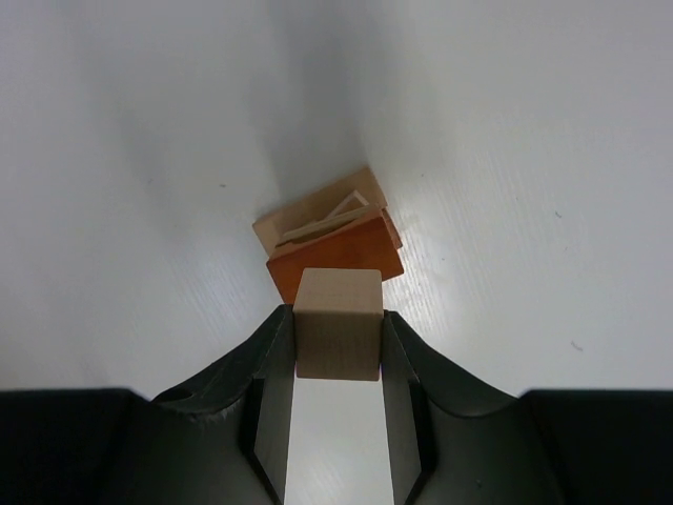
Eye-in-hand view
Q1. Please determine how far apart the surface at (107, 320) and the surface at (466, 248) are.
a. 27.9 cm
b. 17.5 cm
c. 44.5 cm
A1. a. 27.9 cm

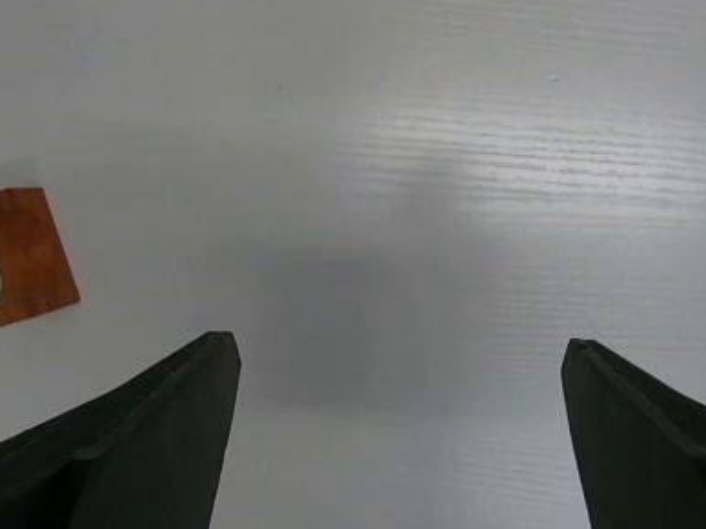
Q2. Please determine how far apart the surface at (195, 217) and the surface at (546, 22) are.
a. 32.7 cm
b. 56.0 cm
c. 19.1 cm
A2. c. 19.1 cm

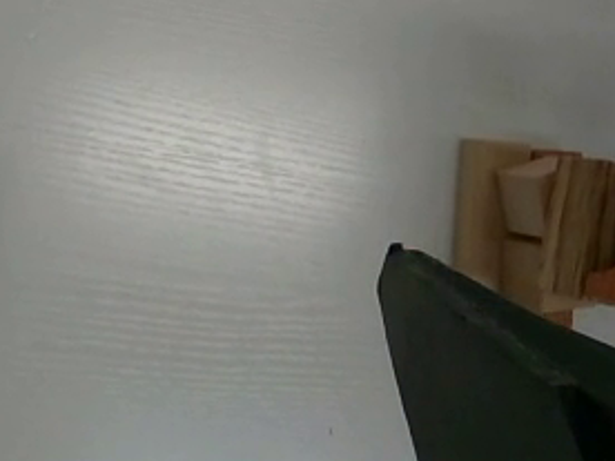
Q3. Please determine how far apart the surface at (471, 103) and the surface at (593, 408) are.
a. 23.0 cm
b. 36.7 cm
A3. b. 36.7 cm

